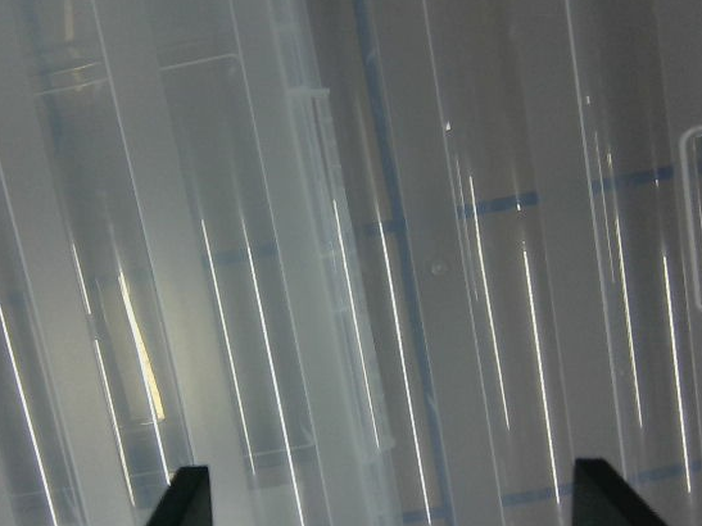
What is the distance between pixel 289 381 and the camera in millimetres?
463

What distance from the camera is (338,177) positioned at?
447 mm

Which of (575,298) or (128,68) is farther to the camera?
(575,298)

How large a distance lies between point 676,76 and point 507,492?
1.131 feet

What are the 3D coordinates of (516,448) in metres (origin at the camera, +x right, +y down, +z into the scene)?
(0.132, 0.148, 0.480)

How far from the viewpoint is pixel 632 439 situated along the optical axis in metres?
0.48

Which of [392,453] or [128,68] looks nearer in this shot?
[128,68]

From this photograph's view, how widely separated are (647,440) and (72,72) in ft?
1.72

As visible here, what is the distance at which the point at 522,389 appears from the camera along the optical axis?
0.47 metres

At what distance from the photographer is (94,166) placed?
17.50 inches

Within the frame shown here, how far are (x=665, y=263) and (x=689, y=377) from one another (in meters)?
0.09

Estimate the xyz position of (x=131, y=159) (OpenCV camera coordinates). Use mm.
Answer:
(-161, -76, 435)

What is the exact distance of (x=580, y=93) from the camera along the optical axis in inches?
17.36

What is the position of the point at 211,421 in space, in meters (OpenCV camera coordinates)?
(-0.109, 0.123, 0.464)

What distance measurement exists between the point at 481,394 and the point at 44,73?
0.41 metres

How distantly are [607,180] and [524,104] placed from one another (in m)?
0.09

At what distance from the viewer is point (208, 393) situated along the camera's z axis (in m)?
0.46

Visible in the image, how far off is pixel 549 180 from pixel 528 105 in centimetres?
5.8

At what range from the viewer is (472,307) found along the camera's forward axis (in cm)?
46.3

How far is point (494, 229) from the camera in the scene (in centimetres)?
45.5
